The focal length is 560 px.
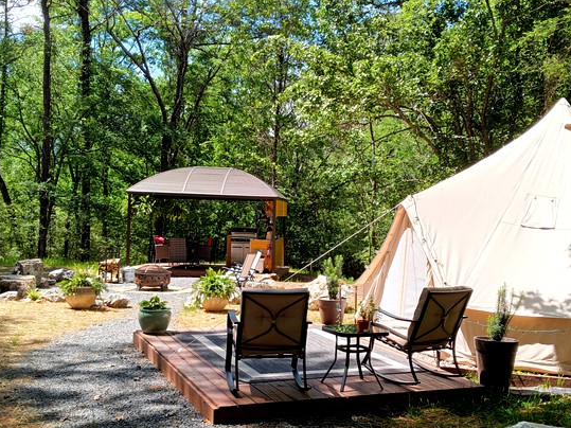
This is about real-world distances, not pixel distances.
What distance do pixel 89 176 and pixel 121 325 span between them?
612 inches

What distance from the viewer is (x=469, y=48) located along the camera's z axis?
12.8 metres

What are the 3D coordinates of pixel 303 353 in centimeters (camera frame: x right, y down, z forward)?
(14, 111, 442)

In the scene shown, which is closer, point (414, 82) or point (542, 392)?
point (542, 392)

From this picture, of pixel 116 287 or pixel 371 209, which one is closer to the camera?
pixel 116 287

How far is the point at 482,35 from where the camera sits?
1305 centimetres

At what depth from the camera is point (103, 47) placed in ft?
78.3

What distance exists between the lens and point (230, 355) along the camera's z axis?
459cm

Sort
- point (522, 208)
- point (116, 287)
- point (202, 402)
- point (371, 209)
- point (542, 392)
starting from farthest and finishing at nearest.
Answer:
point (371, 209), point (116, 287), point (522, 208), point (542, 392), point (202, 402)

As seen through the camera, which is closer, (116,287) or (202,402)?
(202,402)

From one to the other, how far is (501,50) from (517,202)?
7.13 m

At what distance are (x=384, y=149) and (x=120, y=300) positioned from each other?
36.5ft

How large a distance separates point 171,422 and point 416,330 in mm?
2079

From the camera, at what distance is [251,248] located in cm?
1496

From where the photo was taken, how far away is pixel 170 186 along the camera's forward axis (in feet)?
48.7

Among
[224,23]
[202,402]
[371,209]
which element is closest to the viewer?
[202,402]

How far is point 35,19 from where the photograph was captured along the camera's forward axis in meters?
23.3

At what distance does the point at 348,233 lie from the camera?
19510 mm

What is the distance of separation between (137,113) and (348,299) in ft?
46.0

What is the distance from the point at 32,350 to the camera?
6.34 m

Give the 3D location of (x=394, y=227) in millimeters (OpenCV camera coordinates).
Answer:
(1495, 182, 7636)

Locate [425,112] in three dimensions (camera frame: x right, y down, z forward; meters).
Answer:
(3.56, -2.57, 14.26)

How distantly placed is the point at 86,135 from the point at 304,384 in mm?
18086
